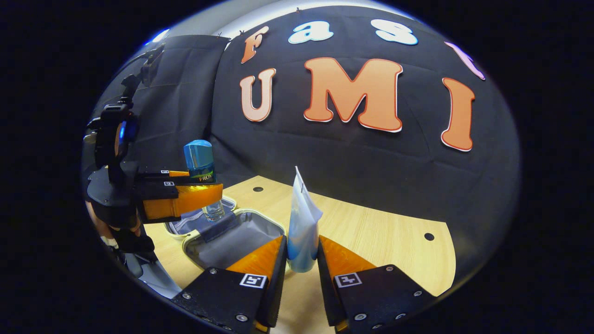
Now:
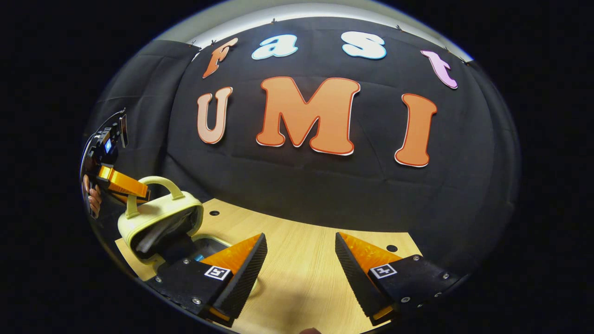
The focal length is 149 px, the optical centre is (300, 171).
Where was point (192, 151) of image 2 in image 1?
[237, 130]
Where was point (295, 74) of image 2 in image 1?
[337, 55]
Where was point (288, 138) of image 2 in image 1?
[336, 114]
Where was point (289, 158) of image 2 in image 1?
[337, 133]
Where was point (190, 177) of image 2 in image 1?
[234, 155]
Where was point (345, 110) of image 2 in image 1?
[391, 88]
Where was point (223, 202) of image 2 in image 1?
[267, 179]
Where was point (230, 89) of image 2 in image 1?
[273, 70]
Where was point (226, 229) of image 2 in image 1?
[268, 206]
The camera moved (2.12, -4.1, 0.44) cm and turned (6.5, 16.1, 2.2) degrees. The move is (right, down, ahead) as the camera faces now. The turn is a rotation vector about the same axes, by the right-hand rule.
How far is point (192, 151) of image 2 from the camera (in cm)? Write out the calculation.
Same point in image 1: (237, 130)
Lens distortion: too large to triangulate
Depth by eye ~ 65.6 cm
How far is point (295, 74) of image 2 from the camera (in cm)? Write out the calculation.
Same point in image 1: (337, 55)
Lens distortion: too large to triangulate
Depth by eye ~ 44.2 cm
